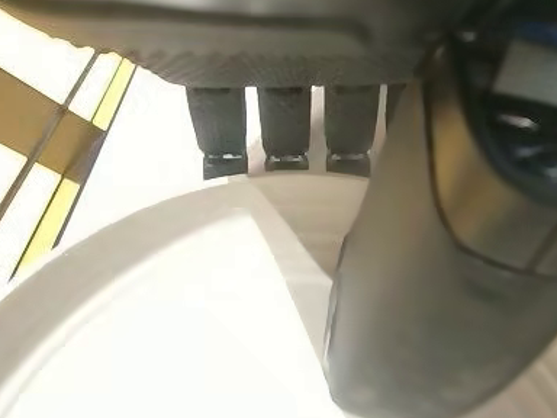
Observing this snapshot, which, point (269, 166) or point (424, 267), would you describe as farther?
point (269, 166)

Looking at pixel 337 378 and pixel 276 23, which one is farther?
pixel 337 378

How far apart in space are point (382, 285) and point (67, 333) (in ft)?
0.240

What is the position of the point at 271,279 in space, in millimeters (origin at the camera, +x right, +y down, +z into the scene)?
(-2, 18, 113)

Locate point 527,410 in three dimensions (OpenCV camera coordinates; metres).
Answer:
(0.062, 0.050, 0.106)

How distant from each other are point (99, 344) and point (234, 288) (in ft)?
0.105

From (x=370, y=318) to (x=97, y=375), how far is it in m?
0.063

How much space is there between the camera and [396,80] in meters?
0.067

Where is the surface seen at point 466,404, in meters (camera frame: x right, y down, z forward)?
(0.034, 0.036, 0.078)

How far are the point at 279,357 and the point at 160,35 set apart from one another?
7.8 cm

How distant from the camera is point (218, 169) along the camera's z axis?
5.05 inches

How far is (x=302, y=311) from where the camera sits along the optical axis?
11.1 centimetres

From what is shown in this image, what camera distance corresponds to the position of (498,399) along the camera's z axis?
0.349 feet

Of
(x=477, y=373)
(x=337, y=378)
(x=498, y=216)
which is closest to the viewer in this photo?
(x=498, y=216)

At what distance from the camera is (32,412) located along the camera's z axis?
9.5 cm

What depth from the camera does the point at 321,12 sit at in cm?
5.3

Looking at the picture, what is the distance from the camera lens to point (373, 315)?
0.075 metres

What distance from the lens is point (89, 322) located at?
104 millimetres

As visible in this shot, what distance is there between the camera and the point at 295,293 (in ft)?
0.367

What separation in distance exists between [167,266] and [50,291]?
2.5 centimetres

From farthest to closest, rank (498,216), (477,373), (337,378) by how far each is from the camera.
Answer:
(337,378), (477,373), (498,216)

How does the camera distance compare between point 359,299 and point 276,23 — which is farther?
point 359,299
